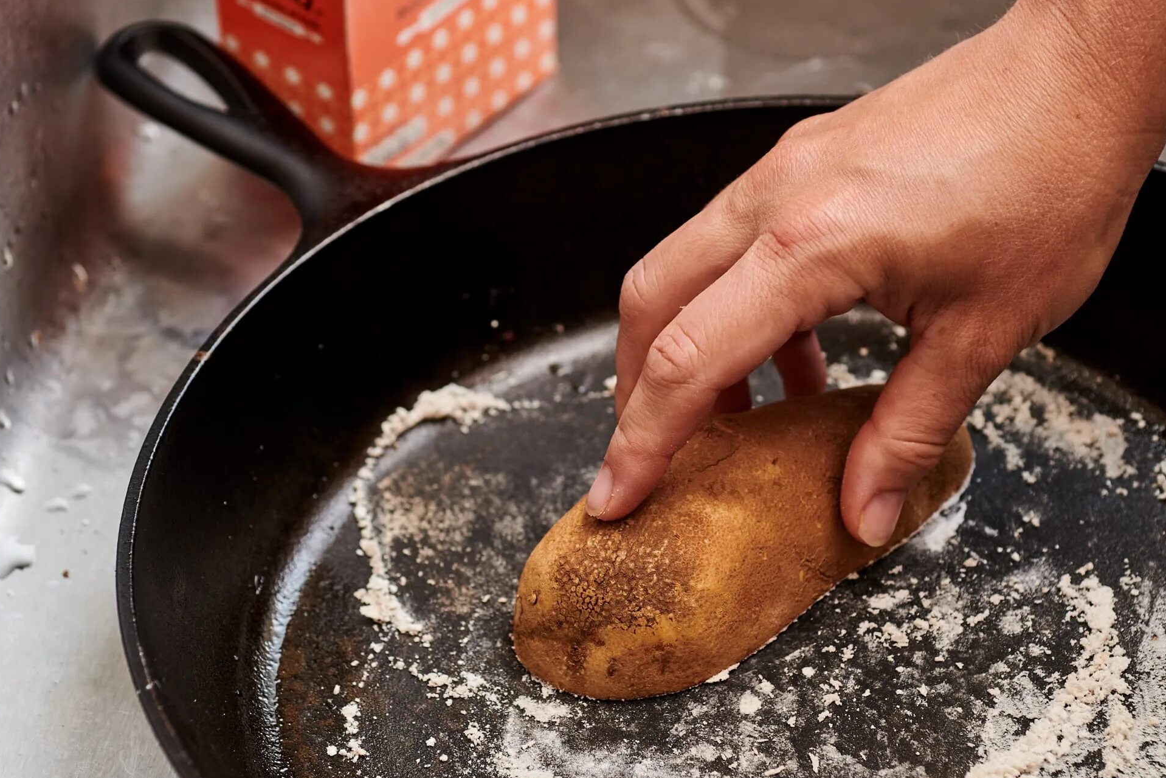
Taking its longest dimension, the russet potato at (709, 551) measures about four inches.
